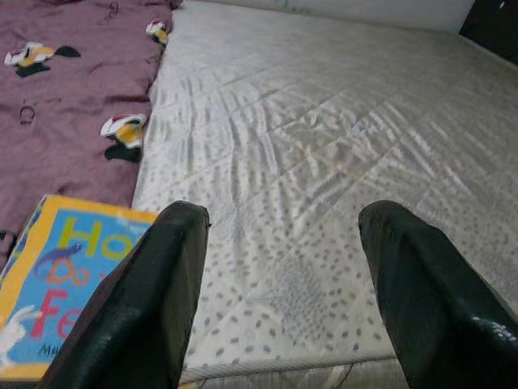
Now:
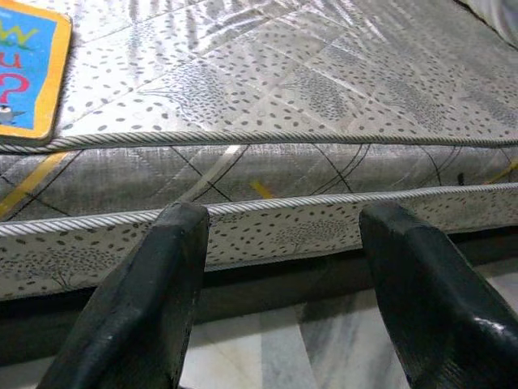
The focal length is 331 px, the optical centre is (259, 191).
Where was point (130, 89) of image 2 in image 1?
[240, 297]
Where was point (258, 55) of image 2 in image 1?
[349, 235]
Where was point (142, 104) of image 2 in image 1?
[251, 318]
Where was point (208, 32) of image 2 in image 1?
[301, 210]
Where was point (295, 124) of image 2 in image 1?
hidden
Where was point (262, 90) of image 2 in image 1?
[357, 285]
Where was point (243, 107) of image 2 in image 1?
[341, 311]
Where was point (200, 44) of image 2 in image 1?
[295, 228]
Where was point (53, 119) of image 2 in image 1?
hidden
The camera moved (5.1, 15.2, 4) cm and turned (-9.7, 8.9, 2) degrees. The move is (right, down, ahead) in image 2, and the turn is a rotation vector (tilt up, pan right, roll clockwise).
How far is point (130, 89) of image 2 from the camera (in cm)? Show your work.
Same point in image 1: (240, 297)
Lens distortion: small
Without the rotation = (240, 297) rotated by (9.7, -8.9, -2) degrees = (192, 241)
Shift in y = 241 - 89 = 152 px
Pixels from centre = 241 - 191 = 50 px
Depth = (focal length × move down - pixels from centre × move ahead) / shift = (331 × 15.2 - 50 × 4) / 152 = (5031.2 - 200) / 152 = 4831.2 / 152 = 31.8 cm
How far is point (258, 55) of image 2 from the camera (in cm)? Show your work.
Same point in image 1: (349, 235)
Lens distortion: small
Without the rotation = (349, 235) rotated by (9.7, -8.9, -2) degrees = (296, 176)
Shift in y = 176 - 55 = 121 px
Pixels from centre = 176 - 191 = -15 px
Depth = (focal length × move down - pixels from centre × move ahead) / shift = (331 × 15.2 - (-15) × 4) / 121 = (5031.2 - (-60)) / 121 = 5091.2 / 121 = 42.1 cm
